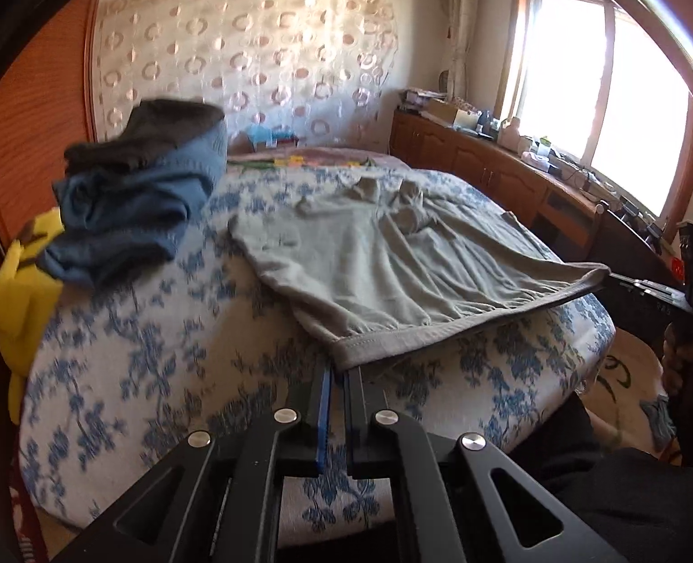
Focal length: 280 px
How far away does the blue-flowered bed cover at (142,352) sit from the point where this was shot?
about 15.7 centimeters

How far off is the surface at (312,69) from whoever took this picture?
about 158.2 centimeters

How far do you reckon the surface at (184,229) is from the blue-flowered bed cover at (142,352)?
about 12.8 centimeters

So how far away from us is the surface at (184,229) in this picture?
about 23.6 centimeters

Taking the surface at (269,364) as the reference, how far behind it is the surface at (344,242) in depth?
about 10.0 centimeters

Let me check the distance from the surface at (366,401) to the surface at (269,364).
about 10.4 centimeters

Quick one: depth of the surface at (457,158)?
about 155.6 centimeters

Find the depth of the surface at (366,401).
about 8.4 centimeters

